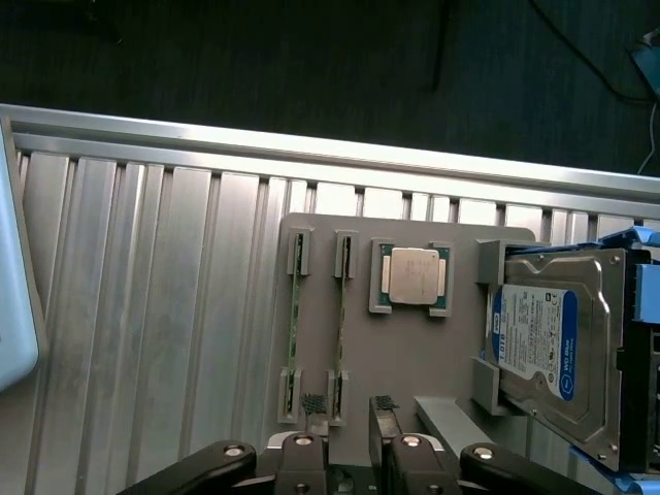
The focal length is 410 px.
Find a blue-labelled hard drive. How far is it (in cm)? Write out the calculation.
Location: (547, 352)
Opposite edges: (572, 245), (572, 443)
Apparent size = 443 − 245 = 198 px
Physical size ≈ 10.4 cm
Depth = focal length × physical size ÷ apparent size = 410 × 10.4 ÷ 198 = 21.5 cm
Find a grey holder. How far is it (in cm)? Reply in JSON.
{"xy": [413, 361], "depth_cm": 32.5}
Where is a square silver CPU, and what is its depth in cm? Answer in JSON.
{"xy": [413, 279], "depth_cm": 31.4}
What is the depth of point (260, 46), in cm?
121.2
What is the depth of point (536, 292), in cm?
25.1
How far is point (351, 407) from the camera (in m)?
0.321
